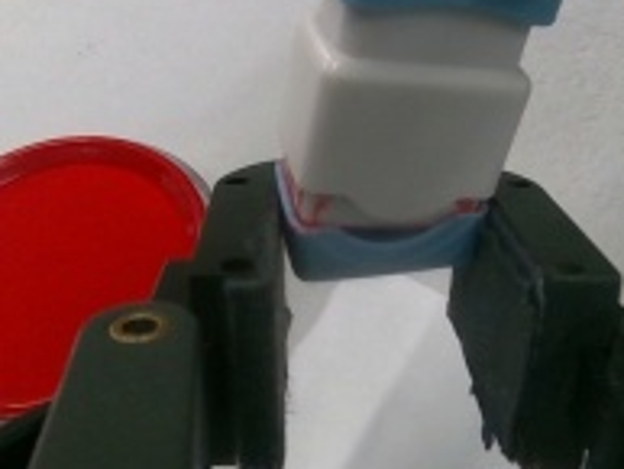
| greater camera distance (pixel 499,305, pixel 8,392) | pixel 8,392 |
| pixel 4,143 camera depth (cm) | 20.8 |
| distance camera to pixel 376,21 (cm) | 8.1 |
| pixel 612,66/pixel 43,331 farther from lens | pixel 612,66 |
| camera range to pixel 341,418 (cm) | 14.7 |
| measured distance pixel 376,21 to pixel 499,305 (cm) | 3.8 |
